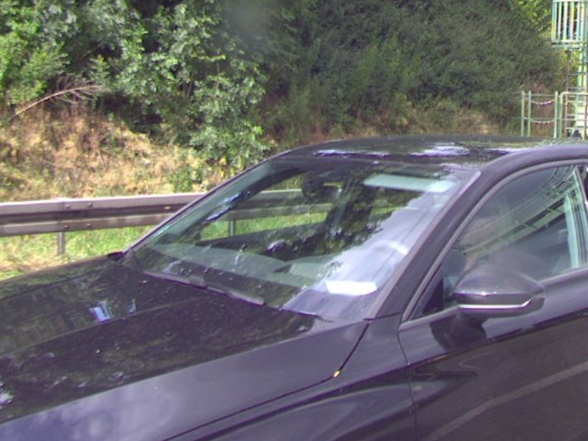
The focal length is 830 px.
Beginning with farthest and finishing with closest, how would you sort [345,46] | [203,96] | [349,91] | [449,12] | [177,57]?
[449,12]
[345,46]
[349,91]
[203,96]
[177,57]

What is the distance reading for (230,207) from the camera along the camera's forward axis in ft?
11.8

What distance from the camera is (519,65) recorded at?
66.4ft

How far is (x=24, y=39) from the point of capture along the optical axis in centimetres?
1229

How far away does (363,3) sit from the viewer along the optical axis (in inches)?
713

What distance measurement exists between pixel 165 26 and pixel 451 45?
8.25m

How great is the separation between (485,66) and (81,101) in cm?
1003

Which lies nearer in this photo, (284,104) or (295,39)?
(284,104)

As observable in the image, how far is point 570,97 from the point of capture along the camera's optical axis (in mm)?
17428

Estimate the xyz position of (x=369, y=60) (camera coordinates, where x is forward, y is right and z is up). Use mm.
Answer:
(15739, 1444, 2947)

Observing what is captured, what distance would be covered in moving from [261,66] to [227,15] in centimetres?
144

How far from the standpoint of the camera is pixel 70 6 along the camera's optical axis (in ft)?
42.9

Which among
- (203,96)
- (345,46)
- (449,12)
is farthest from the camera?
(449,12)

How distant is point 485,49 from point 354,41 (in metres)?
3.52

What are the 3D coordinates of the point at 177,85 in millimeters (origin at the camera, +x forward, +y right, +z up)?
(13404, -1872, 2096)

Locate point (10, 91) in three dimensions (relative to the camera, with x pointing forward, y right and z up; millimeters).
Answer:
(11650, -3918, 1740)

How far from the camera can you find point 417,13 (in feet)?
59.9

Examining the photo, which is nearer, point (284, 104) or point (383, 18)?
point (284, 104)

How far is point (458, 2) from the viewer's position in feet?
67.1

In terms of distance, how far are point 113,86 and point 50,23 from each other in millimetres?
1238

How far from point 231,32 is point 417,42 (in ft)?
20.0

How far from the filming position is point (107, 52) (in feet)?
44.7

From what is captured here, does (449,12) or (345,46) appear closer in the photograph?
(345,46)
